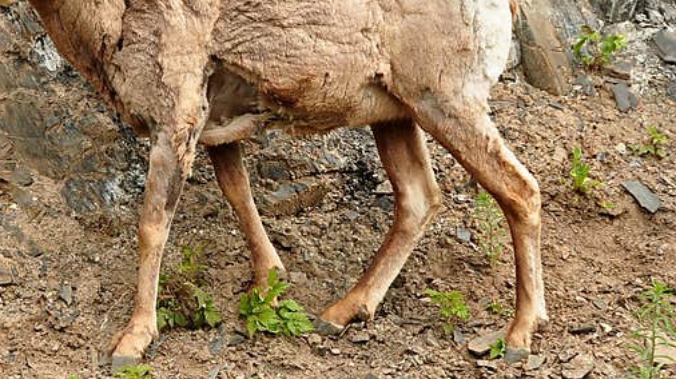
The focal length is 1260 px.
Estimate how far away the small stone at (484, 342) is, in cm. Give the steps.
Opposite edges: (466, 344), (505, 344)
True size: about 26.7 cm
Apparent size = 505 - 466 = 39 px
Depth = focal length * true size / apparent size = 1260 * 26.7 / 39 = 862.6 cm
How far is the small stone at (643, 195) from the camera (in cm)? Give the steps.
Opposite edges: (626, 180), (657, 212)
True size: about 37.0 cm
Apparent size = sqrt((657 - 626)^2 + (212 - 180)^2) = 45 px
Depth = focal length * true size / apparent size = 1260 * 37.0 / 45 = 1036.0 cm
